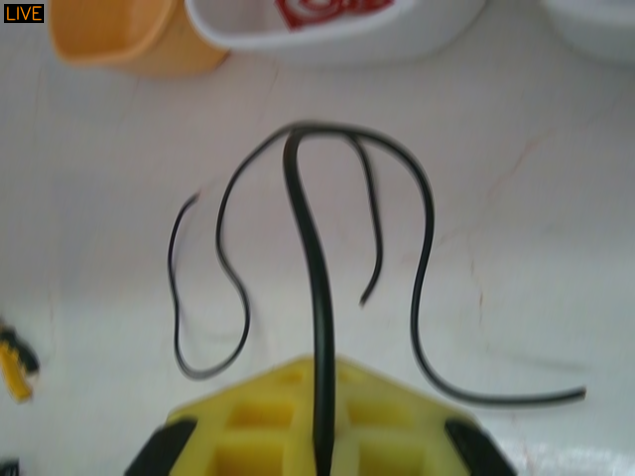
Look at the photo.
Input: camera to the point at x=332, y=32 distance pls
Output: 6.3 in
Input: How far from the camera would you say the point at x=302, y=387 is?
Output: 2.9 in
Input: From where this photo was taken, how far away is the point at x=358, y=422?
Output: 2.8 in
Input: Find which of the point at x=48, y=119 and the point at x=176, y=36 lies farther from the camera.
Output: the point at x=48, y=119
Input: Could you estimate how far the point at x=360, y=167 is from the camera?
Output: 8.8 in
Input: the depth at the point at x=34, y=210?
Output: 18.3 in
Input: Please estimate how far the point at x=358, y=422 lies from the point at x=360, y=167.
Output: 6.7 in
